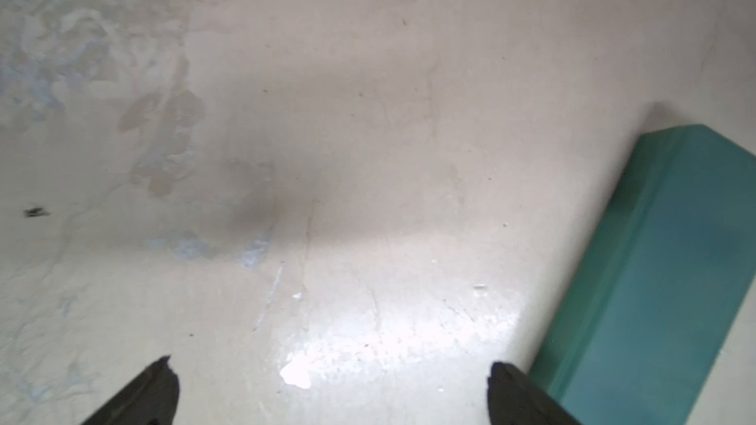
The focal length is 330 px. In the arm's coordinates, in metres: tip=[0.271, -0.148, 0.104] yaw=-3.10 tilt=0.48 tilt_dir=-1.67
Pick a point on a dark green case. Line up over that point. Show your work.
Dark green case: at (673, 255)
Spot straight below the gripper: (324, 290)
Error right in the picture: about 0.190 m
Error up in the picture: about 0.019 m
Picture right, in the arm's axes = (cos(yaw), sin(yaw)) = (cos(-3.10), sin(-3.10)) = (-0.999, -0.042)
Picture up, in the arm's axes = (-sin(yaw), cos(yaw)) = (0.042, -0.999)
Move = error right * picture right + error up * picture up = 0.190 * (-0.999, -0.042) + 0.019 * (0.042, -0.999) = (-0.189, -0.027) m
Target = tip + move = (0.271, -0.148) + (-0.189, -0.027) = (0.082, -0.175) m
Distance to move = sqrt((-0.189)^2 + (-0.027)^2) = 0.191 m
Lined up before the move (within 0.02 m)? 0.191 >= 0.02, so no
